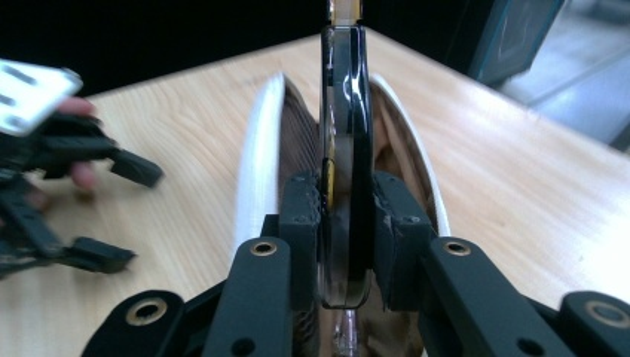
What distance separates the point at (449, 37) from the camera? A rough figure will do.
124 centimetres or so.

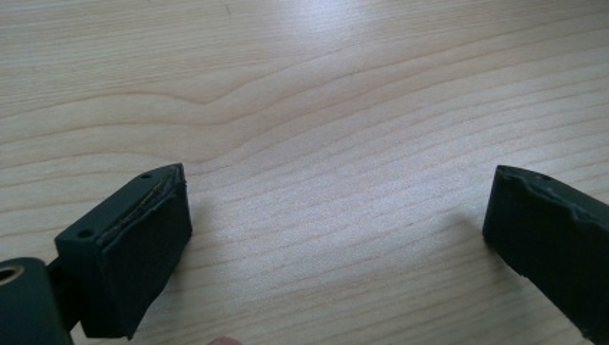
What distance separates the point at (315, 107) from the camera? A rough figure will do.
12 centimetres or so.

